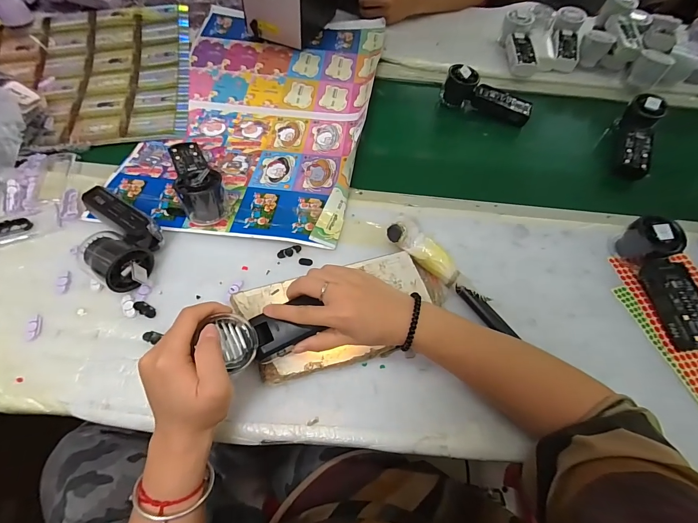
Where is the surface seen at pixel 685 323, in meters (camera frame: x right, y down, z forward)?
(0.390, 0.072, 0.384)

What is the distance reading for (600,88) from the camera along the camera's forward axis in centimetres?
70.3

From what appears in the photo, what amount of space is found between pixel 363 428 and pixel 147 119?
0.61 m

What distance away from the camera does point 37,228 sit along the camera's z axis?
434mm

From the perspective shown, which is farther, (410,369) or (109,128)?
(109,128)

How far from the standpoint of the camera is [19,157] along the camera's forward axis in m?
0.50

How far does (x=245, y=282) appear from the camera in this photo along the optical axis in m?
0.41

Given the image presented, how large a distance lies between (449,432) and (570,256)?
0.29 m

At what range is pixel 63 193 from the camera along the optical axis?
1.507 feet

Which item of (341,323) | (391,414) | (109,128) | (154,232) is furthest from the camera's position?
(109,128)

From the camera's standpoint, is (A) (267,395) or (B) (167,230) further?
(B) (167,230)

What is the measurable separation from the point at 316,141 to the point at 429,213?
235mm

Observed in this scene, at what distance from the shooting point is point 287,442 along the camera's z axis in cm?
33.4

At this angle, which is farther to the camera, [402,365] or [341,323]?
[402,365]

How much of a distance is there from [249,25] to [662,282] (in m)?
0.82

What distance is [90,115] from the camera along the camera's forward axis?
1.910 feet

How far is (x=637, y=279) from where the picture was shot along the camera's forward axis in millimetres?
436

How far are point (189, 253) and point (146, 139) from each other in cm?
27.0

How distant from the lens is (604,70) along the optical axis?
726 millimetres

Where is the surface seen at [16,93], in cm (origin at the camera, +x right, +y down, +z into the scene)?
(-53.7, -27.1, 53.5)

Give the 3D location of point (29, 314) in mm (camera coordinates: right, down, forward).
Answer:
(-365, 61, 378)

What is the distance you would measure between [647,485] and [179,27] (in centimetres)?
98.3

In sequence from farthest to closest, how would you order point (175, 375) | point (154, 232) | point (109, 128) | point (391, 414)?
point (109, 128) → point (154, 232) → point (391, 414) → point (175, 375)
